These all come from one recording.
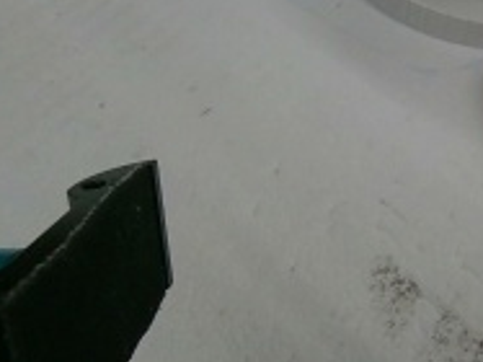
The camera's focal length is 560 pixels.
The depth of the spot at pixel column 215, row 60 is 0.257m.
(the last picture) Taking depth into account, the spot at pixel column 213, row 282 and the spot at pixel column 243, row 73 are 0.097m apart.
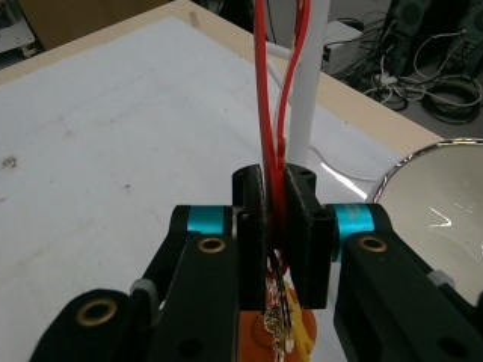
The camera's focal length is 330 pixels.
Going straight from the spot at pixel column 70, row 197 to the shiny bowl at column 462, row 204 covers 0.357m.
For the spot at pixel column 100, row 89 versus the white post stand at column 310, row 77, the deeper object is the spot at pixel column 100, row 89.
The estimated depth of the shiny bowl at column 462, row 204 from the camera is 0.246m.
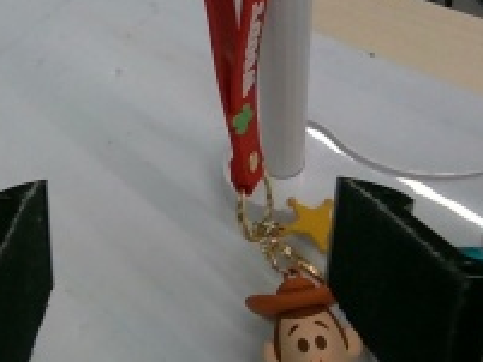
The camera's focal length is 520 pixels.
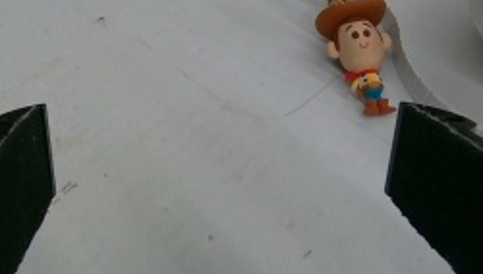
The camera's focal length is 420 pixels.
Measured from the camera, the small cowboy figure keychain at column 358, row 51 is 0.245m away.
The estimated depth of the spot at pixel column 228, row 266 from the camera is 0.195m.
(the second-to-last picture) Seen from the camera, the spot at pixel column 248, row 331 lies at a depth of 0.219m.
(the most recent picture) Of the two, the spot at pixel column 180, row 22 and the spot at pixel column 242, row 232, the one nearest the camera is the spot at pixel column 242, row 232.
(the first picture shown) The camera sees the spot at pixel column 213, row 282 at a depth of 0.200m.
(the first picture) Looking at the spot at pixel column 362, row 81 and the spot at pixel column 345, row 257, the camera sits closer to the spot at pixel column 345, row 257.
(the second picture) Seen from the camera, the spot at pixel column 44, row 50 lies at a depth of 1.705m.
